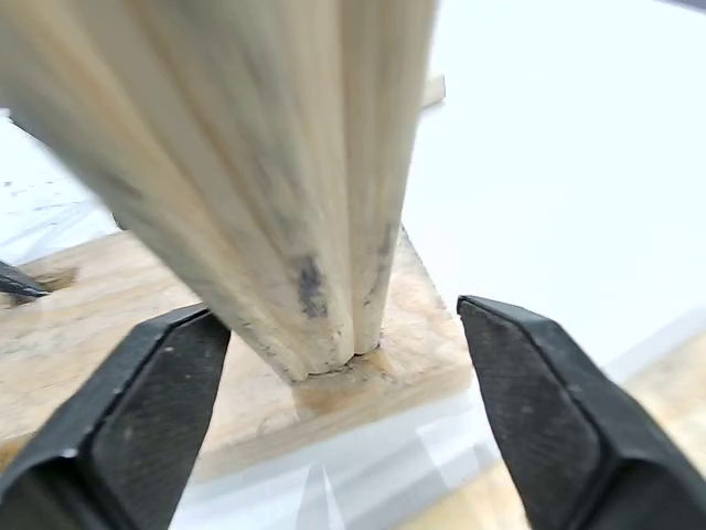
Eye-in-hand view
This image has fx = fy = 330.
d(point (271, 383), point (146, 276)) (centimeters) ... 9.5
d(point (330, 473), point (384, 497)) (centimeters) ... 2.1
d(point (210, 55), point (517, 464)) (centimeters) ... 8.6
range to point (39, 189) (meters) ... 0.288
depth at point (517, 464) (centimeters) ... 7.0
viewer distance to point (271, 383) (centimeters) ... 12.2
